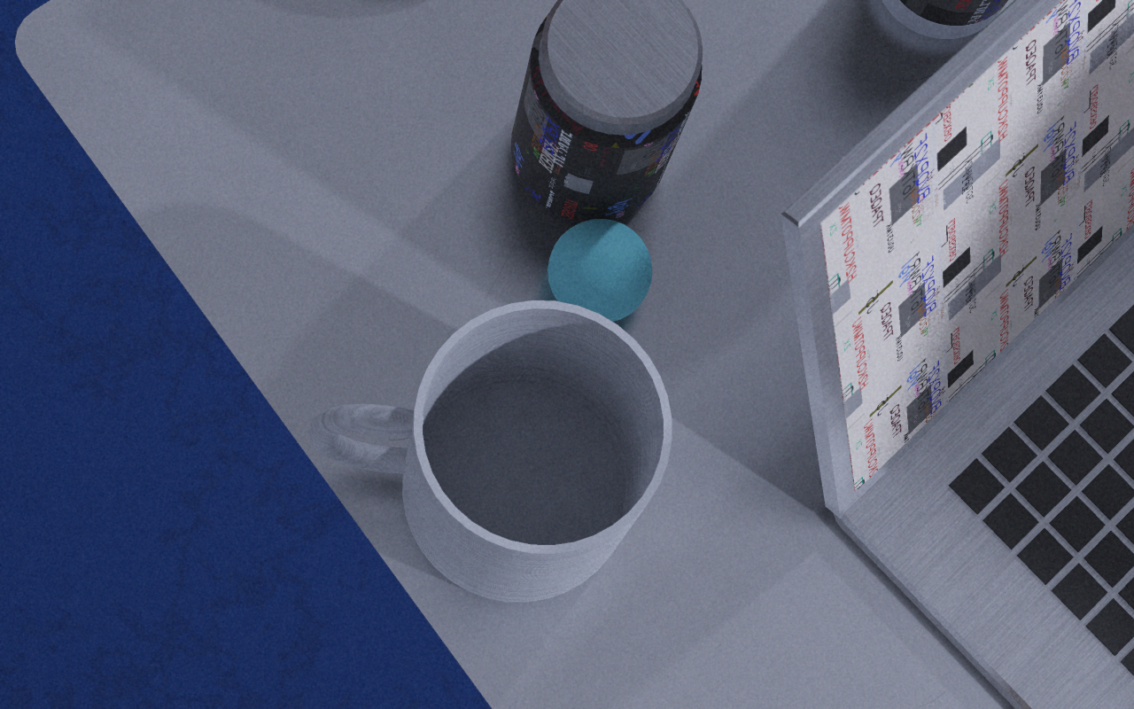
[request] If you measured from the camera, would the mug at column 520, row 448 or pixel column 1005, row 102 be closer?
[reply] pixel column 1005, row 102
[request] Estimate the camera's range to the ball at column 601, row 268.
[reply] about 925 mm
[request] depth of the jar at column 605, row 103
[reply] about 861 mm
